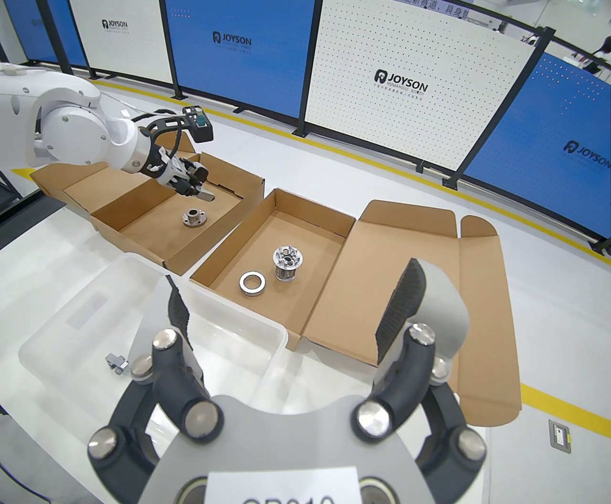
Operator: distance camera pixel (542, 177)
Roughly is fine. Say it as you would aloud.
Robot: One thousand three hundred fifty-seven millimetres
Operator: The white bench at (58, 238) is further than pixel (459, 327) by how much? Roughly is fine. Say it as you would aloud.
Robot: Four hundred two millimetres
Operator: I want to know how far the white bench at (58, 238) is from pixel (328, 374). Roughly is fine. Say it as you would aloud.
Robot: Six hundred twenty-four millimetres
Operator: Estimate depth: pixel (180, 88). Roughly is fine. Say it as you would aloud.
Robot: Two thousand eighteen millimetres
Operator: Camera-to-pixel (77, 330) range? Roughly is fine. Say it as you would aloud.
Robot: Three hundred fifty millimetres
